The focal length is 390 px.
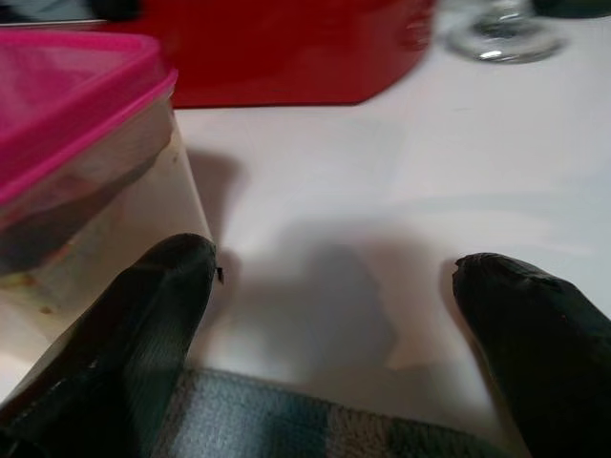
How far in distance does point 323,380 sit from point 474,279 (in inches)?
1.71

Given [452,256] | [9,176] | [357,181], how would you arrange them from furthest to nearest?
1. [357,181]
2. [452,256]
3. [9,176]

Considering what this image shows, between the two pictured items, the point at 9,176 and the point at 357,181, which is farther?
the point at 357,181

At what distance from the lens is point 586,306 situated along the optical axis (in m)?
0.067

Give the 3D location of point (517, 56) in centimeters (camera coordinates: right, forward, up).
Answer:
(12.4, 22.3, 9.7)

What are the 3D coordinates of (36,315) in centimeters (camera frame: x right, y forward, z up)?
(-5.6, 8.0, -1.9)

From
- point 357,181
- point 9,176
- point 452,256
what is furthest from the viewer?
point 357,181

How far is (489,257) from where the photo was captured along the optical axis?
0.091 metres

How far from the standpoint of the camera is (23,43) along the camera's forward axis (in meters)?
0.114

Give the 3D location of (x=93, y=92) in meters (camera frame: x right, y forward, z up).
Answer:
(-0.042, 0.075, 0.026)

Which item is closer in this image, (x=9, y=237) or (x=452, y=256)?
(x=9, y=237)

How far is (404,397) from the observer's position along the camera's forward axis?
89 millimetres

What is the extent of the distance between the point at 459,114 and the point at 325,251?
0.111 metres

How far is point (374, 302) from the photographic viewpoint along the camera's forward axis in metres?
0.109

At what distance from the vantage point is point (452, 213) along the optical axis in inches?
5.26

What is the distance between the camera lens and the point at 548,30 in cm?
24.2

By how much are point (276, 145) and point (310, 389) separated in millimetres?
117

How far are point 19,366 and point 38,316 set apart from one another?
36 millimetres

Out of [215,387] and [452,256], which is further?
[452,256]

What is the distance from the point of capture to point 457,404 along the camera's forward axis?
0.284 feet

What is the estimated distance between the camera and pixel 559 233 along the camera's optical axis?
0.124m

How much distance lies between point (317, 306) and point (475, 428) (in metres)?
0.048

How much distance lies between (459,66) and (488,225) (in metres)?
0.135
